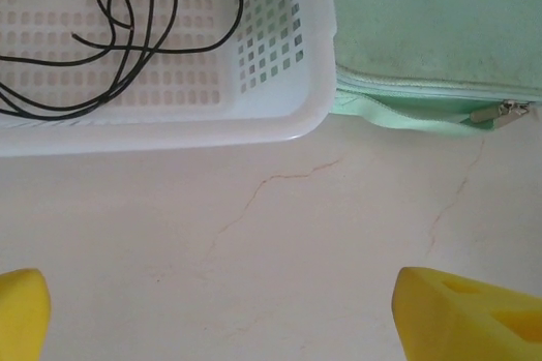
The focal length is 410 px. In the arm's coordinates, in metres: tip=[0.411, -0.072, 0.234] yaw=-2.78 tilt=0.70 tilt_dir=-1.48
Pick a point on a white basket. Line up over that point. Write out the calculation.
White basket: pixel (265, 88)
Going straight down, the gripper lands at: (155, 250)
Offset right in the image ≈ 0.070 m
Offset up in the image ≈ 0.111 m
Image right, in the arm's axes = (cos(yaw), sin(yaw)) = (cos(-2.78), sin(-2.78)) = (-0.935, -0.354)
Image up, in the arm's axes = (-sin(yaw), cos(yaw)) = (0.354, -0.935)
Move = offset right * image right + offset up * image up = 0.070 * (-0.935, -0.354) + 0.111 * (0.354, -0.935) = (-0.026, -0.129) m
New position = tip + move = (0.411, -0.072) + (-0.026, -0.129) = (0.385, -0.201) m
Distance to move = sqrt((-0.026)^2 + (-0.129)^2) = 0.132 m
Already lined up (within 0.02 m)? 0.132 >= 0.02, so no
